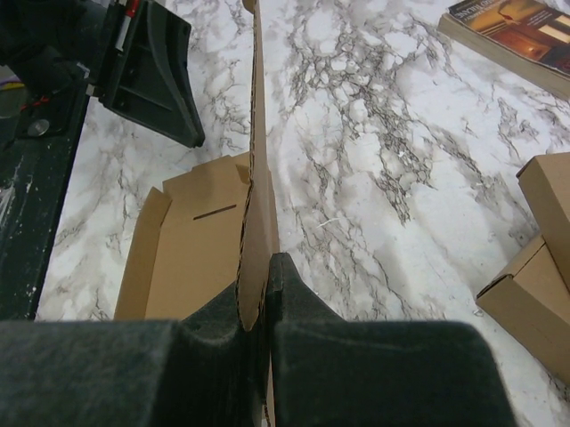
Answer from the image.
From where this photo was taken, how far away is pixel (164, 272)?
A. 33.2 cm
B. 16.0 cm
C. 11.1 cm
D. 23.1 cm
A
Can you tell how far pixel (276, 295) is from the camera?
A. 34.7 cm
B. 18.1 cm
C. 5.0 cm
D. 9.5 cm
D
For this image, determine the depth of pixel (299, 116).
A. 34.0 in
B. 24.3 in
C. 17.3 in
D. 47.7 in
C
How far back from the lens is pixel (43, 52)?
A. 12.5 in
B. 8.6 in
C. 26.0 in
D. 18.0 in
D
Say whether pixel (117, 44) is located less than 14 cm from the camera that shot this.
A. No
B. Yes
A
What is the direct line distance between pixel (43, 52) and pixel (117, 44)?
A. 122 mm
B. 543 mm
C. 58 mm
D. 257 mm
D
